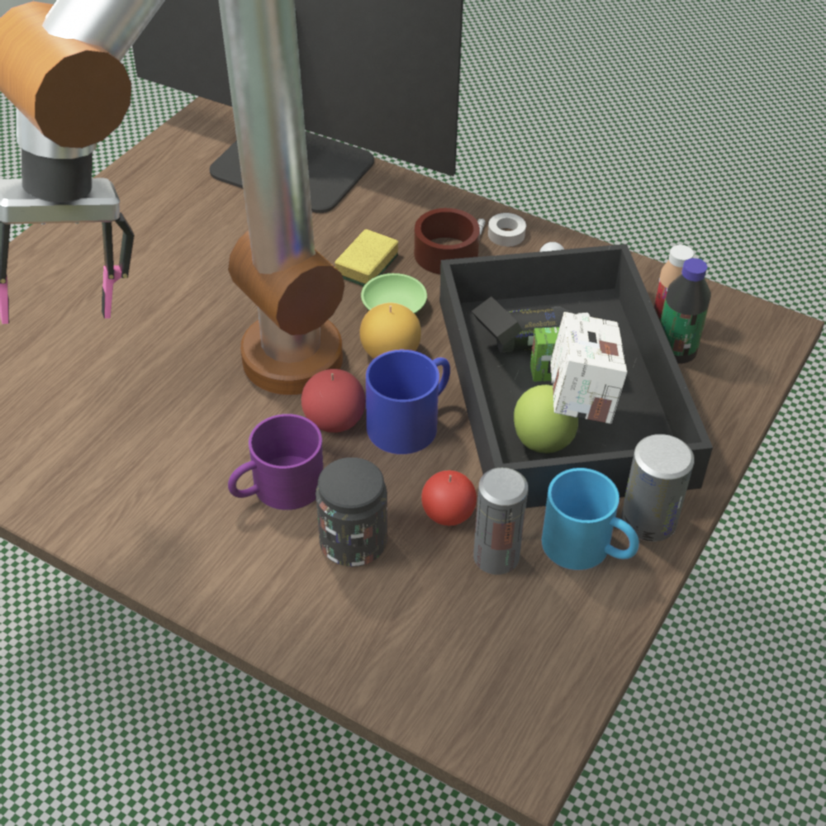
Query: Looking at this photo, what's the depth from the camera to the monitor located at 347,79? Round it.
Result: 1.8 meters or so.
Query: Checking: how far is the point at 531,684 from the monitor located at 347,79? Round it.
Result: About 0.9 meters.
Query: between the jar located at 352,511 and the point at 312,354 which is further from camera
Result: The point at 312,354 is deeper.
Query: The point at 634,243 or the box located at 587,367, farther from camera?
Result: the point at 634,243
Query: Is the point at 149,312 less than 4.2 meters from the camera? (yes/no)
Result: yes
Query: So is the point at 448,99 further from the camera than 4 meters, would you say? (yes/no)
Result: no
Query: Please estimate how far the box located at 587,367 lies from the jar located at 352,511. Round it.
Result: Roughly 0.3 meters in a straight line.
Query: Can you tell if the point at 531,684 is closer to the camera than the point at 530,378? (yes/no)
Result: yes
